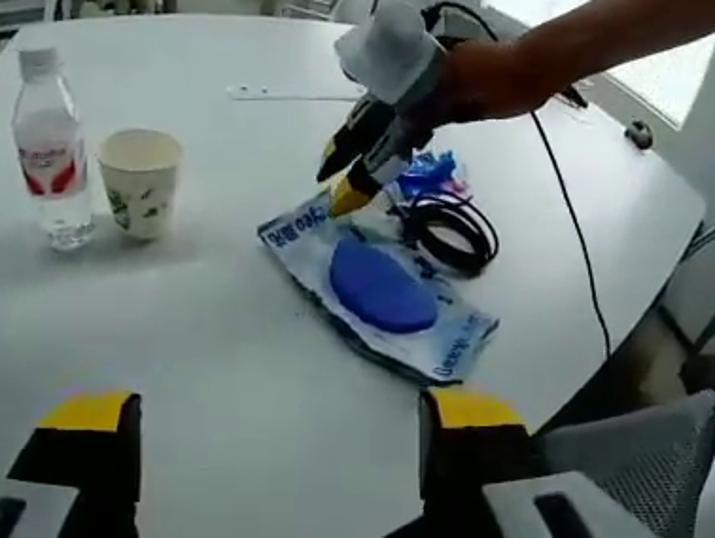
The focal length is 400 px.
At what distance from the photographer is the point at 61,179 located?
225 mm

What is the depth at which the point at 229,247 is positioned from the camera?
34.2cm

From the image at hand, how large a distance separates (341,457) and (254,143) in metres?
0.38

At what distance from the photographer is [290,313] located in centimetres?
31.5

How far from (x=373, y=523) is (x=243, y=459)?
0.10 meters

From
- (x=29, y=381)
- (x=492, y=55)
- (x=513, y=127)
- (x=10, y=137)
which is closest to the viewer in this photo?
(x=29, y=381)

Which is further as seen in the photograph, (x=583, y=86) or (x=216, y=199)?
(x=583, y=86)

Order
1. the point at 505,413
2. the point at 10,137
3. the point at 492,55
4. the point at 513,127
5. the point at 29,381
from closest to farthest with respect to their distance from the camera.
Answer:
the point at 505,413 → the point at 29,381 → the point at 492,55 → the point at 10,137 → the point at 513,127

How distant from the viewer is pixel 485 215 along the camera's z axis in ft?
1.68

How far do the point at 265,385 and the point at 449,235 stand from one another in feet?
0.91

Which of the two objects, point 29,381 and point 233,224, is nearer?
point 29,381

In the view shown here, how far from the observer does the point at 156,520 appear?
0.18 m

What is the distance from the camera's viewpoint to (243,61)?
2.174 feet

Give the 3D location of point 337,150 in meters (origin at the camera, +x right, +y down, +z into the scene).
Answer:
(-0.018, -0.115, 0.380)

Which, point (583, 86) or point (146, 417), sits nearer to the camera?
point (146, 417)

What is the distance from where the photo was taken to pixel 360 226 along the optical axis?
408 mm

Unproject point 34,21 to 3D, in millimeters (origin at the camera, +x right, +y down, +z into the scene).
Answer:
(-1894, -1471, 1461)

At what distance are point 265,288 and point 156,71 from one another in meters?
0.49

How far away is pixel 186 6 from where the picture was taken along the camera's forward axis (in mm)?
2474

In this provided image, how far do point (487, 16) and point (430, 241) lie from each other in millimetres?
3062

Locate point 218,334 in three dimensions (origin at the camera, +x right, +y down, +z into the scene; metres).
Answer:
(-0.101, 0.050, 0.280)

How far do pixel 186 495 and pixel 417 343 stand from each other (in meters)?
0.20

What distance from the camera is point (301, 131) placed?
52.6 cm
